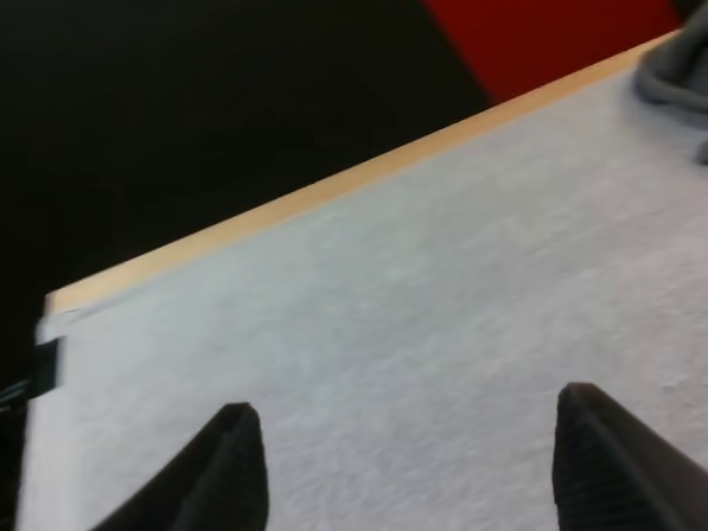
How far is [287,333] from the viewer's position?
0.66 metres

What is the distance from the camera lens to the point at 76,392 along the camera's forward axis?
28.51 inches

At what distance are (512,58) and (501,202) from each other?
390mm

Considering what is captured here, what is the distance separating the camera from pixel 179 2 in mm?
916

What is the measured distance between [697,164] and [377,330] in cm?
29.3

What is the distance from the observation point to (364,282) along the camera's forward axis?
66.3cm

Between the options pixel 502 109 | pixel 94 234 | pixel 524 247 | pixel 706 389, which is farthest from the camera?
pixel 94 234

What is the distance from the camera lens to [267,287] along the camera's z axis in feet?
2.38

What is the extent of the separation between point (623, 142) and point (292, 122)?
49.2 centimetres

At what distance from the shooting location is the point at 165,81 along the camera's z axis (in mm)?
960

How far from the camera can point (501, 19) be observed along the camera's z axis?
36.98 inches

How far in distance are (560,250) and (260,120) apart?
54.3cm

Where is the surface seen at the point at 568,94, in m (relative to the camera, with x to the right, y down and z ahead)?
(0.224, -0.179, 0.755)

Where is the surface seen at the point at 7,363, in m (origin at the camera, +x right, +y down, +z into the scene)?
(-0.440, 0.125, 0.933)

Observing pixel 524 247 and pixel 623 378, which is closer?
pixel 623 378

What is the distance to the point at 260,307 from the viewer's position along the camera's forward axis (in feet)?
2.31

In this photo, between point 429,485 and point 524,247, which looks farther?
point 524,247

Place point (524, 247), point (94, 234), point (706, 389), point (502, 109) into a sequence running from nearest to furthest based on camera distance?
1. point (706, 389)
2. point (524, 247)
3. point (502, 109)
4. point (94, 234)

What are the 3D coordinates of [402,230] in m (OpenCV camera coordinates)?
(0.047, -0.034, 0.699)

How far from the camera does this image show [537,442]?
45.5 centimetres

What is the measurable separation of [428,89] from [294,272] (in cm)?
40.8

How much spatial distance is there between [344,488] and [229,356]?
0.21 meters
